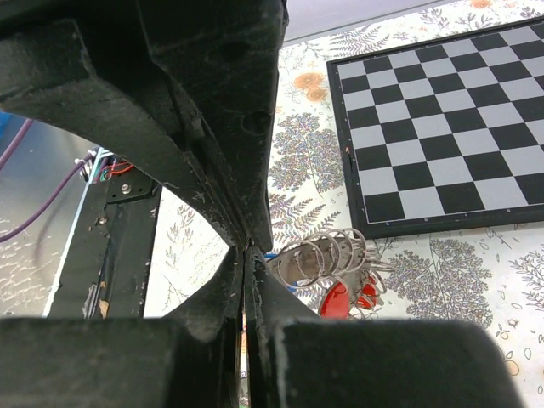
> please estimate depth for the point at (359, 164)
In this image, the depth of the point at (359, 164) is roughly 42.5 centimetres.
> Is the point at (205, 306) further away from the camera than the point at (528, 120)? Reply YES or NO.
NO
> Looking at this photo, what's the depth of the point at (325, 56)?
The point at (325, 56) has a depth from the camera of 60.9 centimetres.
> Quick check: how far is the point at (528, 120) from the point at (325, 56)?
Measured point to point, the point at (528, 120) and the point at (325, 56) are 31.1 centimetres apart.
> Please determine how far apart the point at (423, 199) and the point at (371, 95) are.
Measured in 3D, the distance from the point at (423, 199) to the point at (371, 95) is 18.1 centimetres.
> Please identify which of the point at (371, 95) and the point at (423, 199) is nearest the camera.
Looking at the point at (371, 95) and the point at (423, 199), the camera sits closer to the point at (423, 199).
